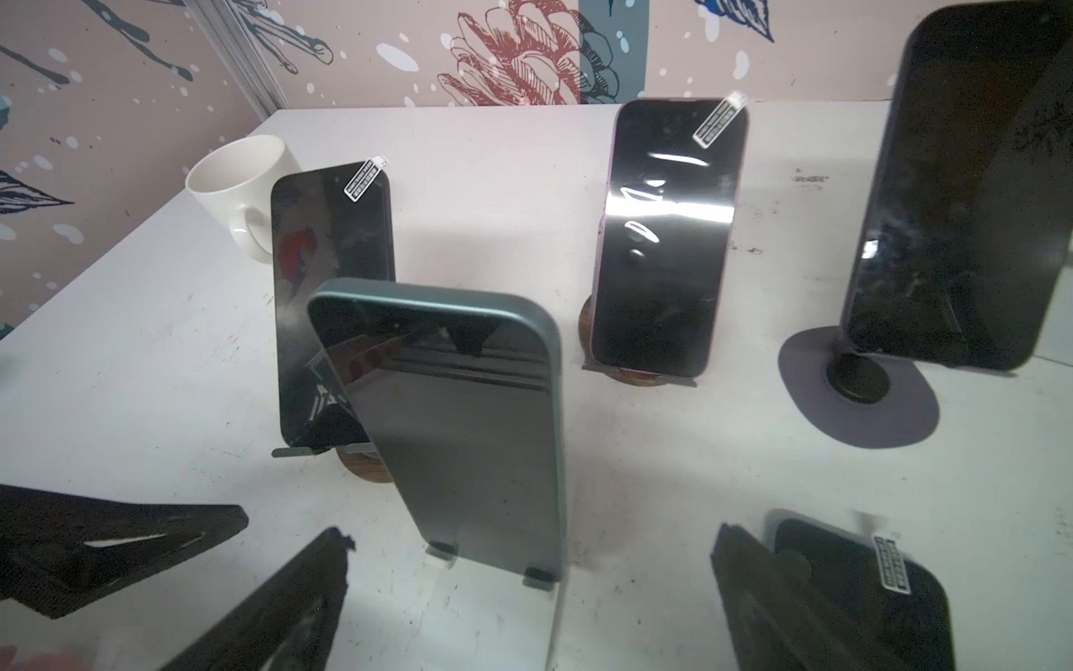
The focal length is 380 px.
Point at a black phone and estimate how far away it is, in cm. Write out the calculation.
Pixel: (676, 169)
Edges: (602, 222), (729, 240)
Size in the image = √((729 - 602)² + (240 - 222)²) = 128 px
True size ≈ 7.1 cm
Distance = focal length × true size / size in the image = 380 × 7.1 / 128 = 21.1 cm
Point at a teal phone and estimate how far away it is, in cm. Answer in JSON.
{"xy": [445, 359], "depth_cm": 9.8}
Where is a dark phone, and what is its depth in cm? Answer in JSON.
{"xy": [967, 229], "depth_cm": 17.0}
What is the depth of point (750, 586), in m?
0.078
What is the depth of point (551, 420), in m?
0.102
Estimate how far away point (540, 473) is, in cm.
12.0
